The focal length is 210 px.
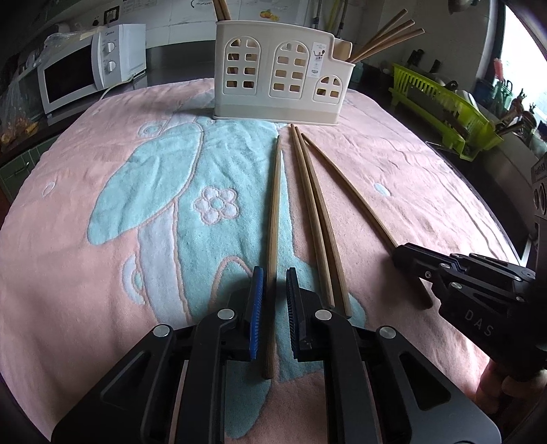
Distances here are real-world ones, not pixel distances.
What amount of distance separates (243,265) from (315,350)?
83mm

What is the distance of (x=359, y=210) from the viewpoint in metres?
0.184

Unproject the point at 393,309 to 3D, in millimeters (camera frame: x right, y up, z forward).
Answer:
(84, -64, 125)

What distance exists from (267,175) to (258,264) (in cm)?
9.1

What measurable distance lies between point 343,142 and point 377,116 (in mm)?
231

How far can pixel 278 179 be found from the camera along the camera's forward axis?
190mm

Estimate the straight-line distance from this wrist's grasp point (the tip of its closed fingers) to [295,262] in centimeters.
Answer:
1.9

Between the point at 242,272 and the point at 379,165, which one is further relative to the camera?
the point at 379,165

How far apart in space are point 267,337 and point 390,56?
1.338 meters

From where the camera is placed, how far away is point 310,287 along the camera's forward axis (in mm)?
131

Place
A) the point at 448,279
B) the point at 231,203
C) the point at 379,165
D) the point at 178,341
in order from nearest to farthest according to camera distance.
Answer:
the point at 178,341
the point at 448,279
the point at 231,203
the point at 379,165

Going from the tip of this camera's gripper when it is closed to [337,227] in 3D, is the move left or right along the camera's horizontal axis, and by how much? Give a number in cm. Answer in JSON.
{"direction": "right", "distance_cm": 5.0}

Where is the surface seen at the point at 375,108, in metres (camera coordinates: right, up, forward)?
(0.264, 0.299, 0.458)

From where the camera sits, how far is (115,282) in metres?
0.107

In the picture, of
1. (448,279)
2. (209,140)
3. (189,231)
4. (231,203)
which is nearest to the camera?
(448,279)

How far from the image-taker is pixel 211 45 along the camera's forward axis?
27.79 inches

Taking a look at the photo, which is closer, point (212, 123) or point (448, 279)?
point (448, 279)

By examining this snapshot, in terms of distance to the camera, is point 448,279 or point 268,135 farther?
point 268,135

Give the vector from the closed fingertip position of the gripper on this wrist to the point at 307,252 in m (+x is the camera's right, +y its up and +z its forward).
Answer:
(0.023, 0.012, 0.017)

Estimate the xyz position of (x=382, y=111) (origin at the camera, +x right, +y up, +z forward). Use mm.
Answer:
(286, 295, 459)

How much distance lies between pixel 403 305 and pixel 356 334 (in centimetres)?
9.0

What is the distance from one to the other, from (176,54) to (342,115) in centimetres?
90.7

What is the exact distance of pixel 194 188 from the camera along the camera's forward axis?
17.3 centimetres

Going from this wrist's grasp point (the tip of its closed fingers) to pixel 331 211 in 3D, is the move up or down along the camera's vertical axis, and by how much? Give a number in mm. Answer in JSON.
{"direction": "up", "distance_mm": 43}

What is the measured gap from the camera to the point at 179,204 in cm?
15.9

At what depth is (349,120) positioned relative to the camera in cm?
33.5

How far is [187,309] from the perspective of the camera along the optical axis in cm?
11.0
